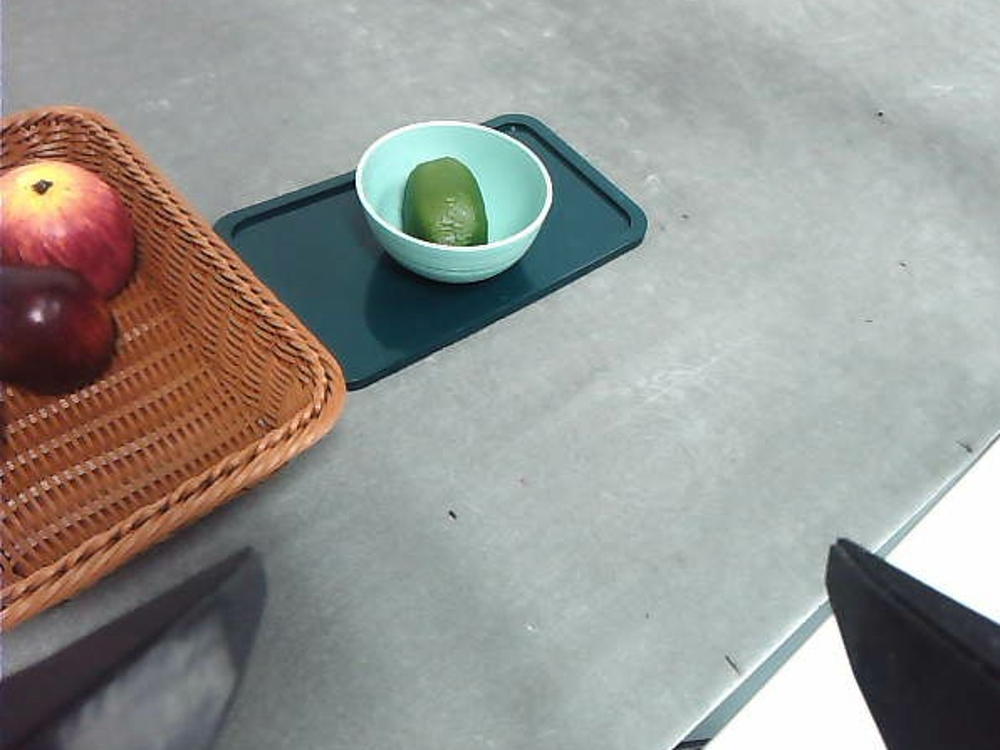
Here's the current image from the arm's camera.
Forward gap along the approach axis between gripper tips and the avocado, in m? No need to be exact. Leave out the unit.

0.38

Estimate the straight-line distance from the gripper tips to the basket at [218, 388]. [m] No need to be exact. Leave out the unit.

0.35

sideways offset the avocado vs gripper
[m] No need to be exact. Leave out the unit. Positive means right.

-0.07

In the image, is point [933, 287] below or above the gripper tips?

above

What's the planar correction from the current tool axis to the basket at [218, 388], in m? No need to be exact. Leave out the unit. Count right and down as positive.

-0.18, 0.08

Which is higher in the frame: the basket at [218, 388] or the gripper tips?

the basket at [218, 388]

